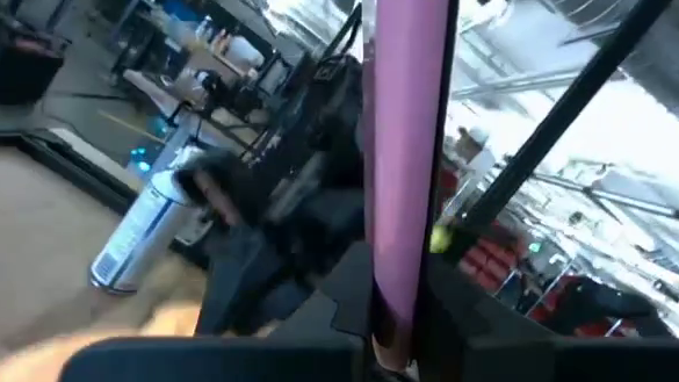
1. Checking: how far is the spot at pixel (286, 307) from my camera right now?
Approximately 26.5cm.
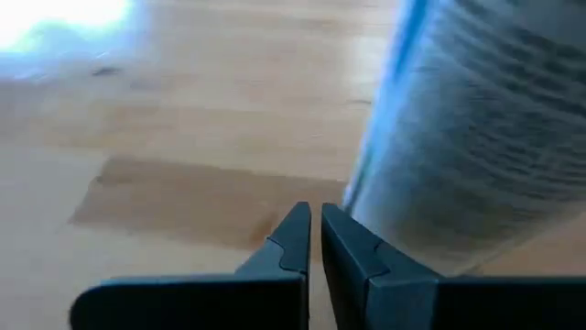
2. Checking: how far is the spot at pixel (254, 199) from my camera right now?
Approximately 15.7cm.
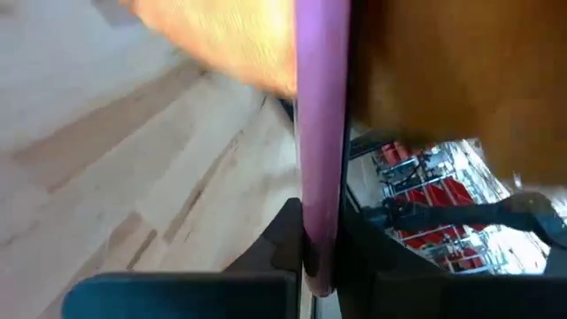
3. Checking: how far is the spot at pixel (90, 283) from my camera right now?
Approximately 3.4cm.
